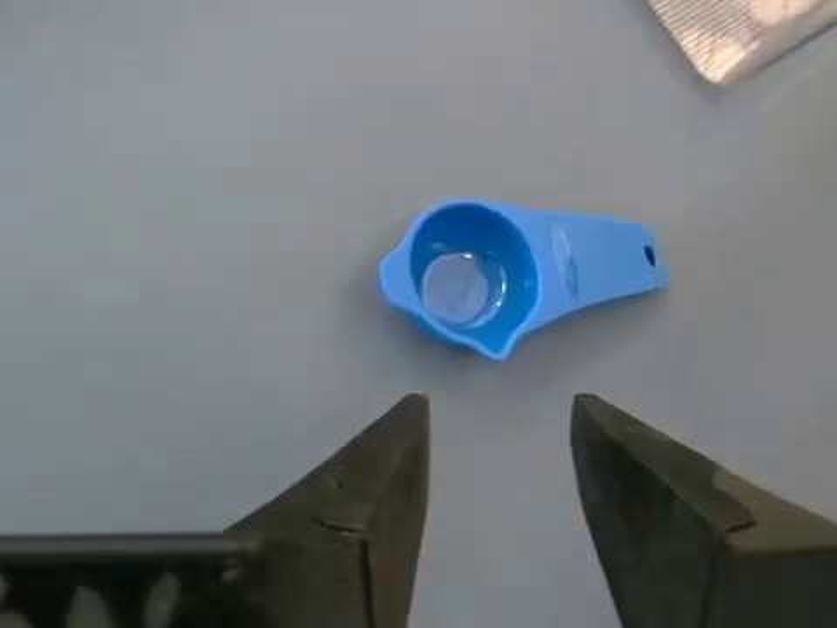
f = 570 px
Find: distance between gripper tips and the blue cup @ (499, 267). I need it in millimetres.
108 millimetres
